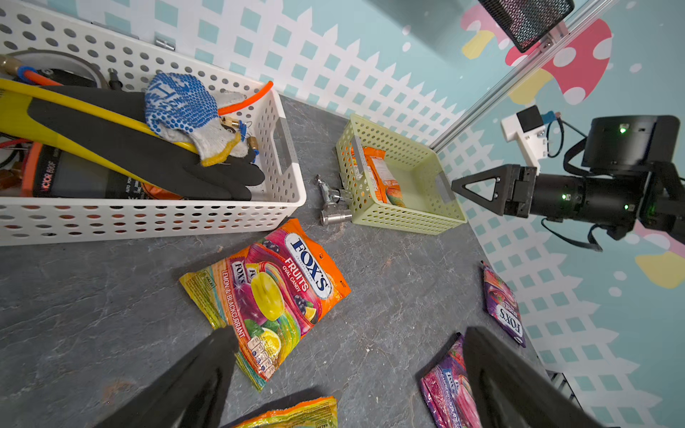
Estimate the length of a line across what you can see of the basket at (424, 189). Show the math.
Actual span ≈ 33.0 cm
Opposite edges: (338, 161), (465, 218)
Span in the image = sqrt((465 - 338)^2 + (218 - 161)^2) = 139 px
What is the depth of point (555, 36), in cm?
64.6
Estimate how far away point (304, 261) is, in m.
0.335
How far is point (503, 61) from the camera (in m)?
0.701
